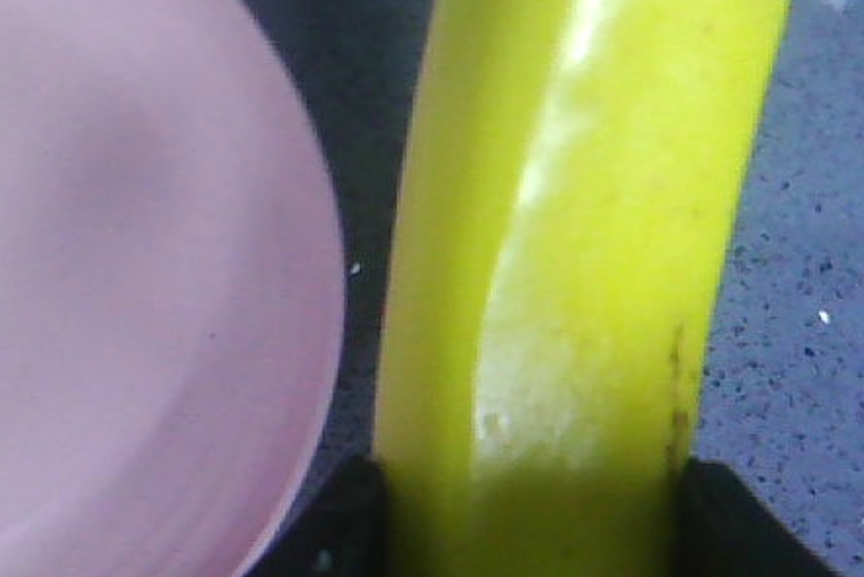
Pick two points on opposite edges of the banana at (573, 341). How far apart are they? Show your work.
Physical size ≈ 4.0 cm
Endpoints: (387, 317), (703, 359)
Apparent size = √((703 - 387)² + (359 - 317)²) = 319 px
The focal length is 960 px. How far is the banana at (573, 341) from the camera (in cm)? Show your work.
Depth = focal length · physical size / apparent size = 960 · 4.0 / 319 = 12.0 cm
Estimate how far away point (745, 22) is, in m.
0.12
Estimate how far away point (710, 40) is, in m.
0.11
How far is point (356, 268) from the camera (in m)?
0.24
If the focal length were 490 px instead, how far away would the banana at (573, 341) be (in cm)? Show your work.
Depth = focal length · physical size / apparent size = 490 · 4.0 / 319 = 6.1 cm
